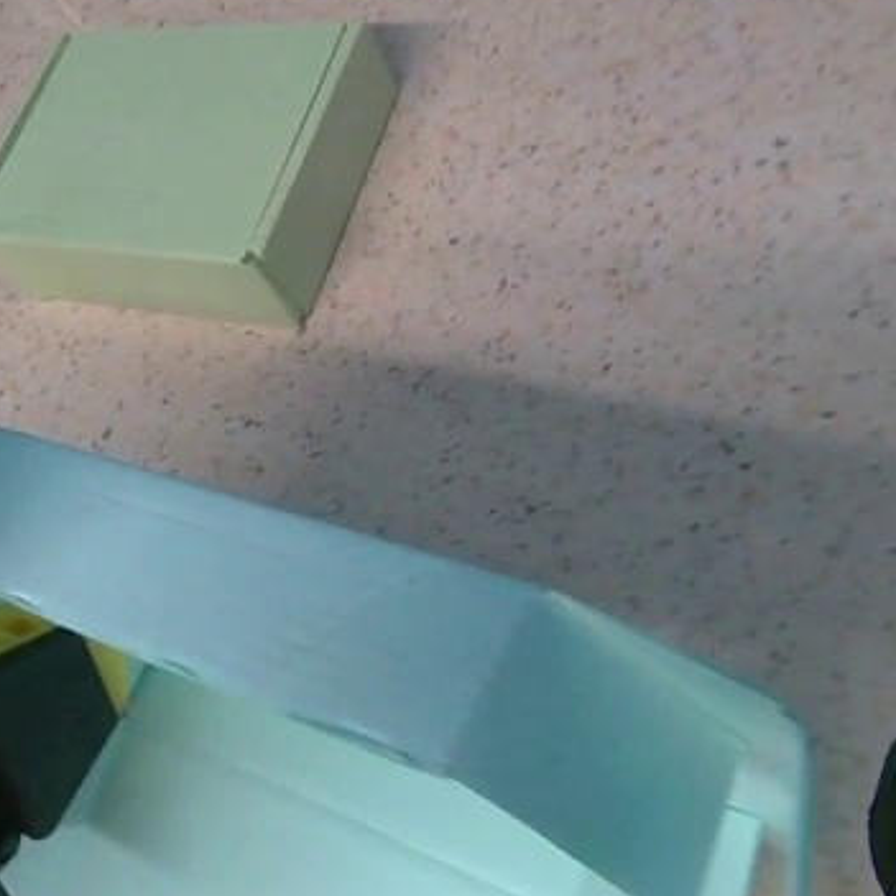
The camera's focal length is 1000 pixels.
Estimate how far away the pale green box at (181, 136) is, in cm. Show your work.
True size ≈ 11.2 cm
Edges: (160, 309), (195, 28)
Size in pixels = √((195 − 160)² + (309 − 28)²) = 283 px
Distance from the camera = focal length × true size ÷ size in pixels = 1000 × 11.2 ÷ 283 = 39.6 cm
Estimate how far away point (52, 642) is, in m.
0.24
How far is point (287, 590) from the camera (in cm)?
18.6
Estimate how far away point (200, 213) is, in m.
0.35
